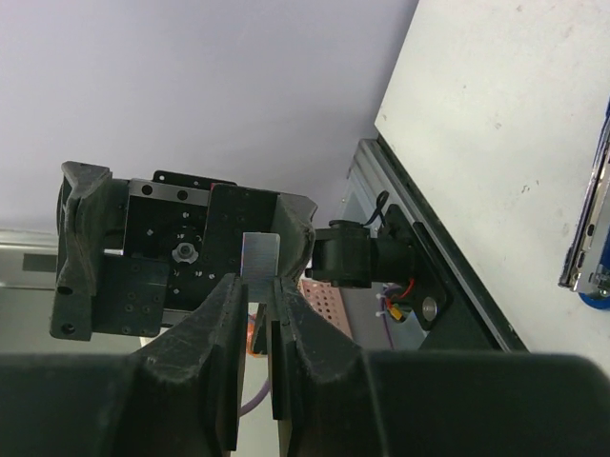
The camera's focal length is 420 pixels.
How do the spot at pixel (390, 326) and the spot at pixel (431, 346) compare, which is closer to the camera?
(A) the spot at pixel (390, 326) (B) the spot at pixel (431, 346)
(B) the spot at pixel (431, 346)
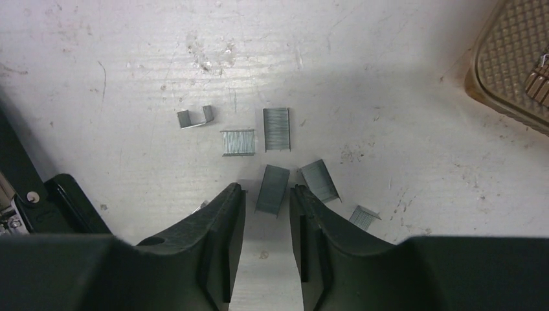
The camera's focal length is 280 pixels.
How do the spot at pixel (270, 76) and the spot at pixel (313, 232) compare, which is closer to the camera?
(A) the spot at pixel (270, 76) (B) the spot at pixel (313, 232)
(B) the spot at pixel (313, 232)
